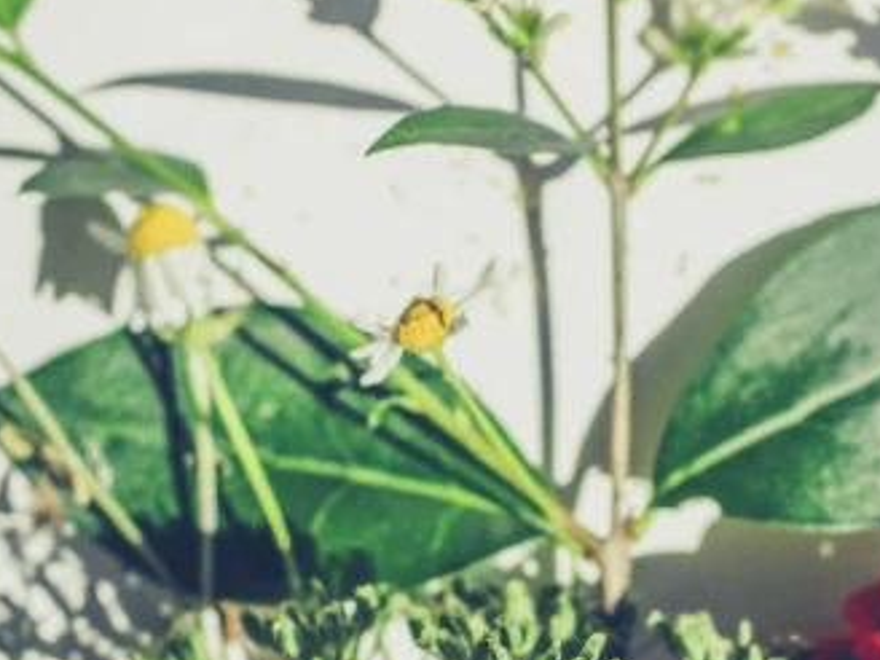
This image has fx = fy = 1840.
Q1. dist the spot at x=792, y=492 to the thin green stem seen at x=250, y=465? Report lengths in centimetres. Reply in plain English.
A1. Between the spot at x=792, y=492 and the thin green stem seen at x=250, y=465, the distance is 6.5 cm.

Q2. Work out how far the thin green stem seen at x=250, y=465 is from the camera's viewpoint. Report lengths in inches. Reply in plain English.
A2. In this image, the depth of the thin green stem seen at x=250, y=465 is roughly 8.5 in.

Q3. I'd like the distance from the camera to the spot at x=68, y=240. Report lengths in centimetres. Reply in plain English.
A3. The estimated depth of the spot at x=68, y=240 from the camera is 23.6 cm.

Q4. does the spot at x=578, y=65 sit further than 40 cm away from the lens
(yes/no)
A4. No.

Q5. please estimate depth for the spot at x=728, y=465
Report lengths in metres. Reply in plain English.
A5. The range from the camera to the spot at x=728, y=465 is 0.224 m.

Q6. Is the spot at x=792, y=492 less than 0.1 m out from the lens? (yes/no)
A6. No.

